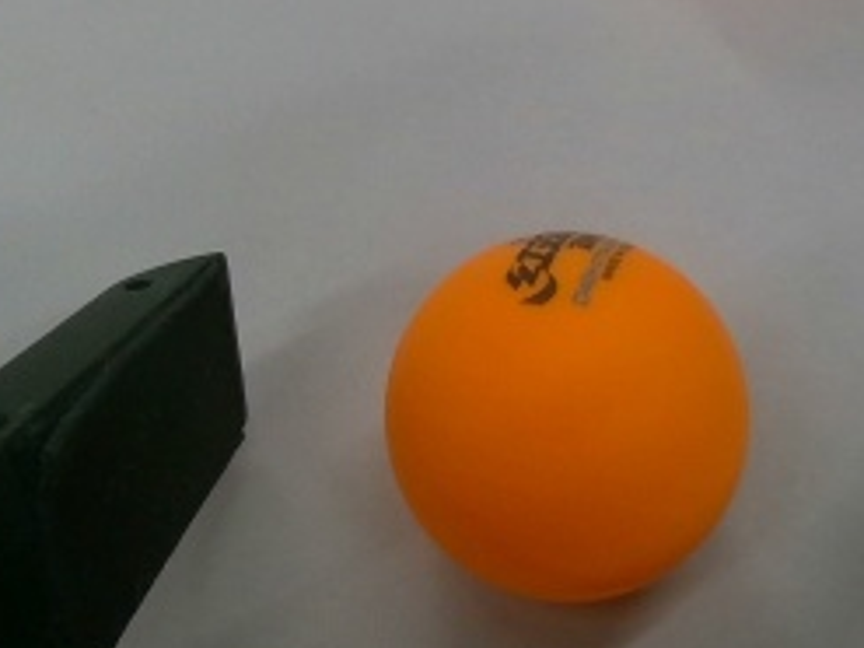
[request] To pick up the orange ball seen at (568, 387), how wide is it across?
[reply] It measures about 3.7 centimeters.
[request] Estimate depth: the orange ball seen at (568, 387).
[reply] The camera is 6.9 centimeters from the orange ball seen at (568, 387).
